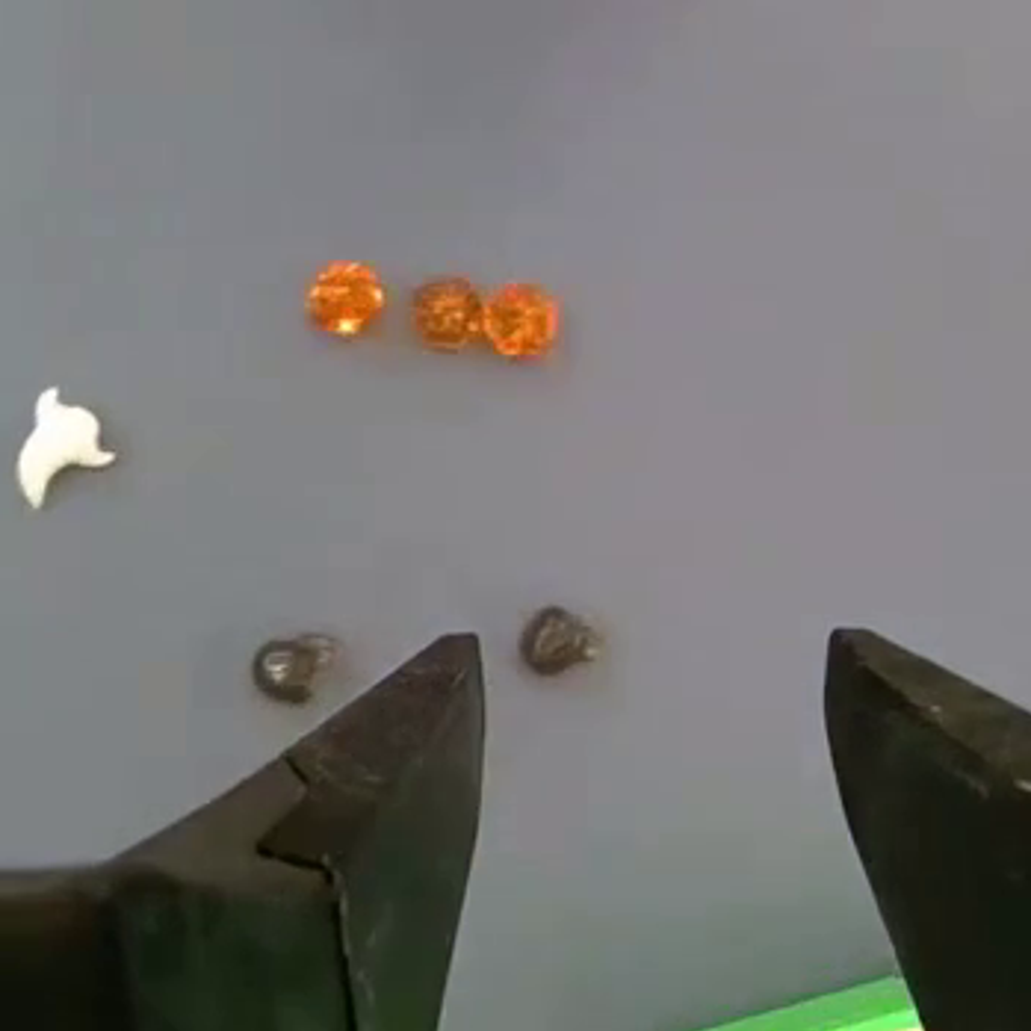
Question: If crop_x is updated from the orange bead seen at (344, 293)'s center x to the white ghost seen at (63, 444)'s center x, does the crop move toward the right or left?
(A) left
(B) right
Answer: A

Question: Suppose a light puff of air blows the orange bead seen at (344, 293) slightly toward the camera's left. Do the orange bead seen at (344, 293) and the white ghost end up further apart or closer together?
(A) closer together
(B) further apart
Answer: A

